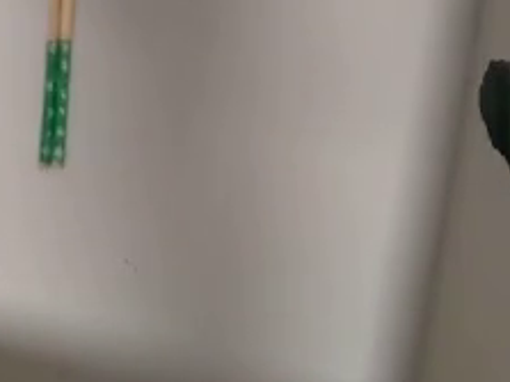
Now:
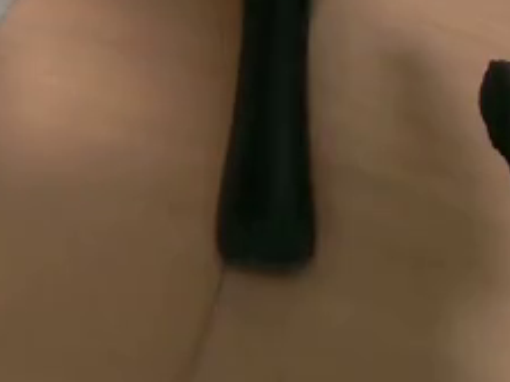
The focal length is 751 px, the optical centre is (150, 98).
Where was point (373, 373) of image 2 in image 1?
out of view
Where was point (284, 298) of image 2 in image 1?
out of view
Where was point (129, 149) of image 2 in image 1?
out of view
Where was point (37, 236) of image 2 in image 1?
out of view
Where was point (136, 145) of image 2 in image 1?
out of view
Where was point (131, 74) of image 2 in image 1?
out of view
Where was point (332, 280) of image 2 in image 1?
out of view
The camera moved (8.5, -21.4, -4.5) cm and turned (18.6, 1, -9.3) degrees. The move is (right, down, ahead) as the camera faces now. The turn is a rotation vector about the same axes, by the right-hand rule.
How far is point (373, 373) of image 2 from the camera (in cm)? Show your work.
Match in image 1: out of view, so can't triangulate
Estimated depth ≈ 15.1 cm
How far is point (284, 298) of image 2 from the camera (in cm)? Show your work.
Match in image 1: out of view, so can't triangulate
Estimated depth ≈ 15.8 cm
